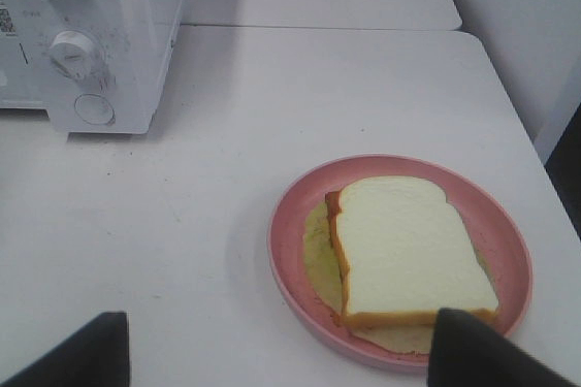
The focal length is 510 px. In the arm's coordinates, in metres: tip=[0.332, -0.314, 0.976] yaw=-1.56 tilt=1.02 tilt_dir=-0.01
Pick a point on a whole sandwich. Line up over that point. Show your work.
Whole sandwich: at (410, 253)
Where the gripper would land: below the picture
Offset right in the picture ≈ 0.109 m
Offset up in the picture ≈ 0.162 m
Picture right, in the arm's axes = (cos(yaw), sin(yaw)) = (cos(-1.56), sin(-1.56)) = (0.011, -1.000)
Picture up, in the arm's axes = (-sin(yaw), cos(yaw)) = (1.000, 0.011)
Move = offset right · picture right + offset up · picture up = 0.109 · (0.011, -1.000) + 0.162 · (1.000, 0.011) = (0.163, -0.107) m
New position = tip + move = (0.332, -0.314) + (0.163, -0.107) = (0.495, -0.421) m
Distance to move = √(0.163² + (-0.107)²) = 0.195 m
Lined up to begin with (within 0.02 m)? 0.195 ≥ 0.02, so no
